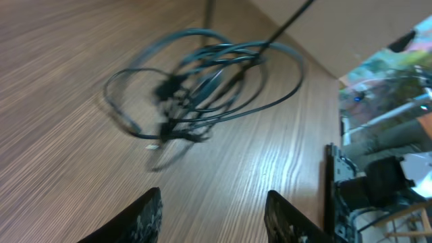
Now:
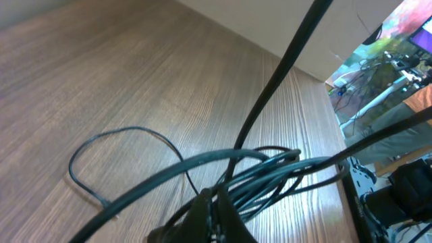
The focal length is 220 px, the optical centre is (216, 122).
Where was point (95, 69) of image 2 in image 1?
[128, 17]
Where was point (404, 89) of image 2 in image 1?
[423, 107]
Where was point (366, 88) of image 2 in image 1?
[386, 99]
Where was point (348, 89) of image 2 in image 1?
[366, 96]
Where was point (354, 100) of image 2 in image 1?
[370, 109]
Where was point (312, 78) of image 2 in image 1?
[327, 73]
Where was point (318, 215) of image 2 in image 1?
[293, 186]
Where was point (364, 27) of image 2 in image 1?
[393, 31]
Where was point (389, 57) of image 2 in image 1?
[419, 72]
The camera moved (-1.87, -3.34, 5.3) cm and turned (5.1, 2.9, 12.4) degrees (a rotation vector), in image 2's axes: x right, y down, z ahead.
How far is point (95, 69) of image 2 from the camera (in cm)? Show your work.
Same point in image 1: (128, 17)
Lens distortion: small
Corrected for the turn = (128, 17) rotated by (-5.1, -2.9, -12.4) degrees = (100, 60)
Parallax in y = 60 - 69 = -9 px, too small to triangulate
Estimated depth ≈ 40.2 cm
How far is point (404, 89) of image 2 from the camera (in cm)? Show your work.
Same point in image 1: (423, 107)
Lens distortion: small
Corrected for the turn = (423, 107) rotated by (-5.1, -2.9, -12.4) degrees = (396, 86)
Parallax in x = 396 - 404 = -8 px, too small to triangulate
Estimated depth ≈ 162.7 cm
